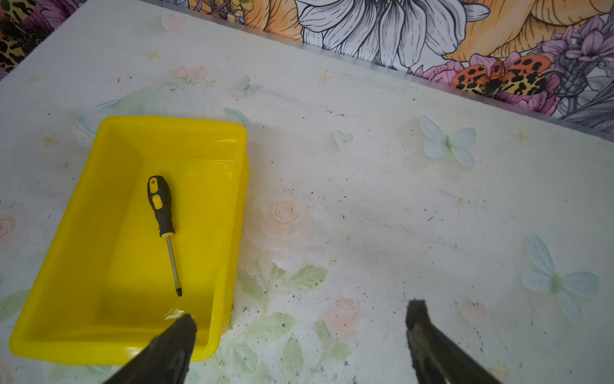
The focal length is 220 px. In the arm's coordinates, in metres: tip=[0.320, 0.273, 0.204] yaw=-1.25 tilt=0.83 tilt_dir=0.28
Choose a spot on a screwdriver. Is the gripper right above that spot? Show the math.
Screwdriver: pixel (161, 205)
Spot straight below the gripper: (293, 300)
Offset right in the image ~ -0.175 m
Offset up in the image ~ 0.110 m
Image right, in the arm's axes = (cos(yaw), sin(yaw)) = (cos(-1.25), sin(-1.25)) = (0.315, -0.949)
Image up, in the arm's axes = (-sin(yaw), cos(yaw)) = (0.949, 0.315)
Move = offset right * image right + offset up * image up = -0.175 * (0.315, -0.949) + 0.110 * (0.949, 0.315) = (0.049, 0.201) m
New position = tip + move = (0.320, 0.273) + (0.049, 0.201) = (0.369, 0.474) m
Distance to move = sqrt(0.049**2 + 0.201**2) = 0.207 m
Lined up (within 0.02 m)? 0.207 >= 0.02, so no
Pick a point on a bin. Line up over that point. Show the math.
Bin: pixel (63, 239)
Spot straight below the gripper: (293, 300)
Offset right in the image ~ -0.233 m
Offset up in the image ~ 0.059 m
Image right, in the arm's axes = (cos(yaw), sin(yaw)) = (cos(-1.25), sin(-1.25)) = (0.315, -0.949)
Image up, in the arm's axes = (-sin(yaw), cos(yaw)) = (0.949, 0.315)
Move = offset right * image right + offset up * image up = -0.233 * (0.315, -0.949) + 0.059 * (0.949, 0.315) = (-0.017, 0.240) m
New position = tip + move = (0.320, 0.273) + (-0.017, 0.240) = (0.303, 0.513) m
Distance to move = sqrt((-0.017)**2 + 0.240**2) = 0.241 m
Lined up to begin with (within 0.02 m)? 0.241 >= 0.02, so no
